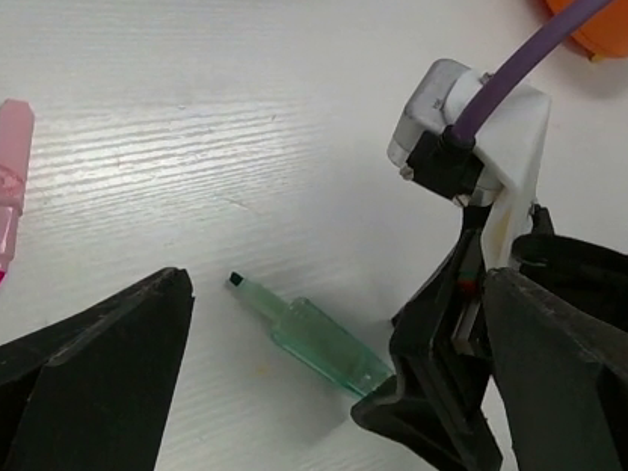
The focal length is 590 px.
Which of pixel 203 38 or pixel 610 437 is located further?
pixel 203 38

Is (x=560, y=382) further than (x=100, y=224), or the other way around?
(x=100, y=224)

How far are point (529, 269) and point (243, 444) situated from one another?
0.155 metres

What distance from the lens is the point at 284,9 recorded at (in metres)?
0.349

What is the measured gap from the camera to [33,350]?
3.73 inches

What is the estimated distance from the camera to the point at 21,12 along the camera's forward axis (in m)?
0.278

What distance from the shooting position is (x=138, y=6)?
0.305 meters

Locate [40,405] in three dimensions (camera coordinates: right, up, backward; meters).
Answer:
(-0.037, -0.023, -0.084)

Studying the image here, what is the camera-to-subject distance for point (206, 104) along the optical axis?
0.311 metres

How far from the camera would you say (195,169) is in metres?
0.300

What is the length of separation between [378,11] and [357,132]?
9.4 cm

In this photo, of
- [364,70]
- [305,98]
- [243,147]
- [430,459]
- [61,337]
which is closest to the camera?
[61,337]

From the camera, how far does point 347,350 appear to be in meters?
0.310

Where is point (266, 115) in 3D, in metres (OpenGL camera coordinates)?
(-0.026, 0.066, -0.326)

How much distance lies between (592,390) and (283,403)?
0.228 m

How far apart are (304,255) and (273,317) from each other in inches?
1.48

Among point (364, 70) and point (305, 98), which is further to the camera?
point (364, 70)

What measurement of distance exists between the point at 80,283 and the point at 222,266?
0.065 metres

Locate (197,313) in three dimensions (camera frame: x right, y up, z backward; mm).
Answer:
(-54, -36, -284)

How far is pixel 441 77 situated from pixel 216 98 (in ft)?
0.516

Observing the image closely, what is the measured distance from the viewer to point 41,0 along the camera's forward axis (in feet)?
0.928

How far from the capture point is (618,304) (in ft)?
0.642

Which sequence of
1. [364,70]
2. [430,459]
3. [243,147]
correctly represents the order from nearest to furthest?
[430,459]
[243,147]
[364,70]
